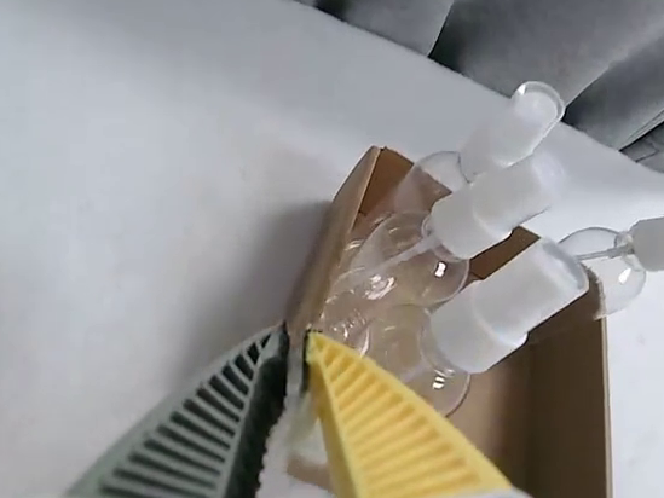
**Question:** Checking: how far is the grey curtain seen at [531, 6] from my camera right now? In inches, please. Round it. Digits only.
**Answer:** 14

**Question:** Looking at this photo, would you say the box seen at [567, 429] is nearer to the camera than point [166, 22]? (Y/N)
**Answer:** Y.

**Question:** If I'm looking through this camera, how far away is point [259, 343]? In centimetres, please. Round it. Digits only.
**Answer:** 12

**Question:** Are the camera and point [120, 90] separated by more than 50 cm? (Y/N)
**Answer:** N.

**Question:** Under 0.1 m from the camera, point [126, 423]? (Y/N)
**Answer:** N.

